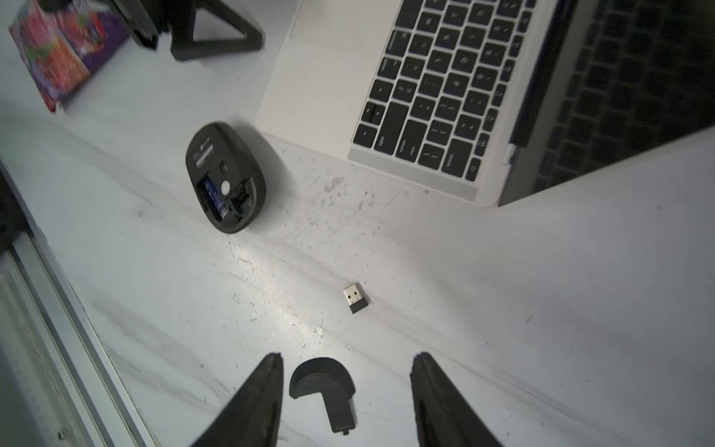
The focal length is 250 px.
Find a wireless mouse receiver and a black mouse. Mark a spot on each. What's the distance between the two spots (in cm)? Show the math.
Wireless mouse receiver: pixel (356, 298), depth ≈ 20.6 cm
Black mouse: pixel (226, 177), depth ≈ 21.4 cm
Offset in the image plane ≈ 14.5 cm
Depth offset = 21.4 - 20.6 = 0.8 cm
Straight-line distance = sqrt(offset in the image plane^2 + depth offset^2) = sqrt(14.5^2 + 0.8^2) = 14.5 cm
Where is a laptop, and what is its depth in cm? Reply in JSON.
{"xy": [321, 77], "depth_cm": 23.7}
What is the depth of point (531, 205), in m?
0.19
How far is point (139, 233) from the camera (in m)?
0.26
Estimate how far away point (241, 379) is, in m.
0.22
